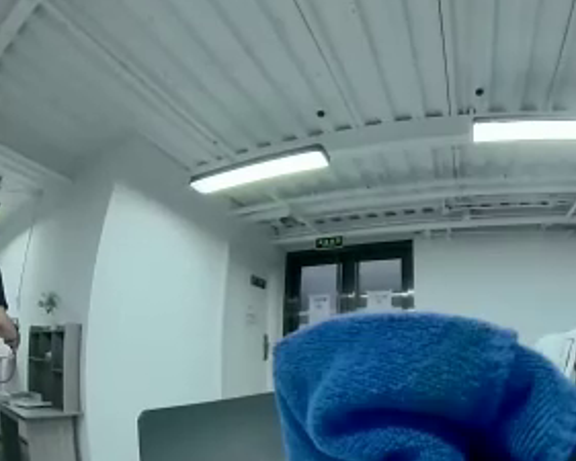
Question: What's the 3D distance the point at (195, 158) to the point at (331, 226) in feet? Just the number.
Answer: 6.2

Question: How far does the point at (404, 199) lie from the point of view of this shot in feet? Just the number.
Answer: 10.3

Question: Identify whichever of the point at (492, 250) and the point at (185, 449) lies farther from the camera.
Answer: point at (492, 250)

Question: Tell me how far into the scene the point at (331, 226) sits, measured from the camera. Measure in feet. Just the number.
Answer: 13.9

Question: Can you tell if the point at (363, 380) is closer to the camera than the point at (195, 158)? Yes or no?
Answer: yes

